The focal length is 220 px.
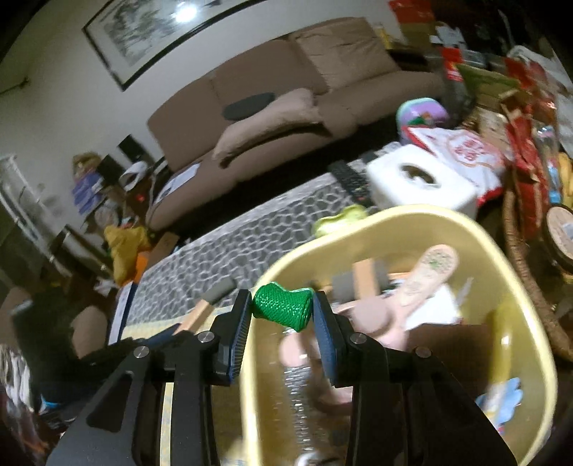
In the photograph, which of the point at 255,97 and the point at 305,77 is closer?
the point at 255,97

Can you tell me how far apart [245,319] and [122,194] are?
6.466 feet

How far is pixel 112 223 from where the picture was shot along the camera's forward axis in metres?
1.379

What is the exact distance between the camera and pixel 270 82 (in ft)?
3.829

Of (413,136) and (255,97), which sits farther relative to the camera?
(255,97)

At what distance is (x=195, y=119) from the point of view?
1291 millimetres

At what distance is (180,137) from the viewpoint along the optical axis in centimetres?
135.6

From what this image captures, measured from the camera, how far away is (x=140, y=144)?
56.37 inches

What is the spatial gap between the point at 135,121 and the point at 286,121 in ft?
4.579

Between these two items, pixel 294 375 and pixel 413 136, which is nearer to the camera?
pixel 294 375

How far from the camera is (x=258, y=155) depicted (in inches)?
35.82

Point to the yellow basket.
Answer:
(526, 341)

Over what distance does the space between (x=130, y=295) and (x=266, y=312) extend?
1.136 meters

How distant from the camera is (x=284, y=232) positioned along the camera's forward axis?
1.519ft

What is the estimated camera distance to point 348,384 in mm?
64

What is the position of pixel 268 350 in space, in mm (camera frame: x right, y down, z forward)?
(-10, 95, 170)

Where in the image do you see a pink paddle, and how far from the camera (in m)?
(426, 276), 0.148 m

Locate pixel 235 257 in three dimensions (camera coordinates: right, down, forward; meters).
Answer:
(-0.101, 0.043, 0.483)

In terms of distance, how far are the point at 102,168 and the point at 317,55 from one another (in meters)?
1.799

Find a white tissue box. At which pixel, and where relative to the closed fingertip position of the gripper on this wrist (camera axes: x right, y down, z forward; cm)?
(419,179), offset (19.2, -11.8, 12.7)
